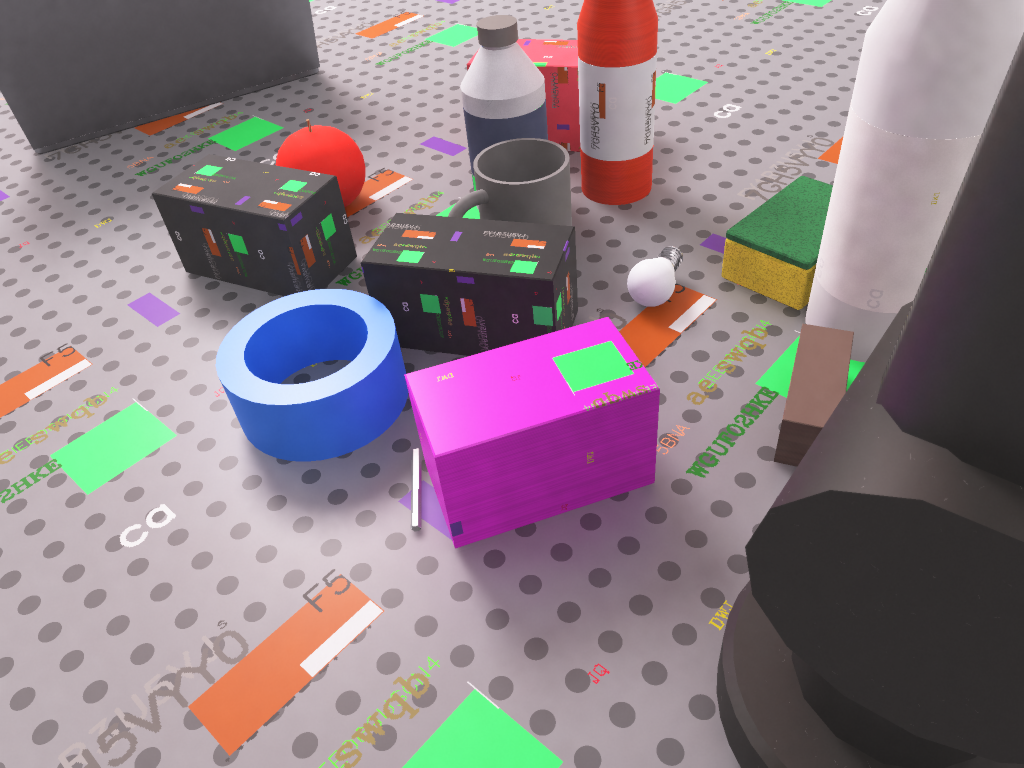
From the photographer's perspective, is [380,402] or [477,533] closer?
[477,533]

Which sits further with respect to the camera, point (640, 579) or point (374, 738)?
point (640, 579)

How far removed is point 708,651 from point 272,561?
0.753 feet

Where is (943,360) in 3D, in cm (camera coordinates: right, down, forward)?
(10.4, -0.6, 19.1)

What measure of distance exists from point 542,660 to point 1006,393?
0.252 meters

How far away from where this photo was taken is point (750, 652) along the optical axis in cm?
32.9

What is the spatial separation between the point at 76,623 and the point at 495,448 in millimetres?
237

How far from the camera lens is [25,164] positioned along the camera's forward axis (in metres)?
0.820

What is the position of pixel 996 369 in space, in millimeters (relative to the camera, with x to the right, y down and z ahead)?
(108, -3, 177)

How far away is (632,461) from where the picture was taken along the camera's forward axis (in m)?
0.424

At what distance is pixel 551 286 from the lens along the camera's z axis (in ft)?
1.563

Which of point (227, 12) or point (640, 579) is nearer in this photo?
point (640, 579)

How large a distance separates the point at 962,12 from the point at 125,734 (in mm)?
508

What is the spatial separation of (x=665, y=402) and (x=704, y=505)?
0.081m

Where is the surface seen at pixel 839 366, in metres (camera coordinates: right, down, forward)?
(0.186, -0.010, 0.450)

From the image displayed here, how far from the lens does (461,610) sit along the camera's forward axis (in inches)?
15.55

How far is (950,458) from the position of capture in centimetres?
19.6

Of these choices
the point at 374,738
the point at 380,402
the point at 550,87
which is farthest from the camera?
the point at 550,87

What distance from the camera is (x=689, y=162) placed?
0.705 meters

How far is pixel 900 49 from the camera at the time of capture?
0.384 m

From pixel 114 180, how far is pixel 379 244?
411 millimetres

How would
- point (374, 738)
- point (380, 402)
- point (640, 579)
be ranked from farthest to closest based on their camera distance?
point (380, 402)
point (640, 579)
point (374, 738)

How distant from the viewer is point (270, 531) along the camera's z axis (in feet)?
1.449
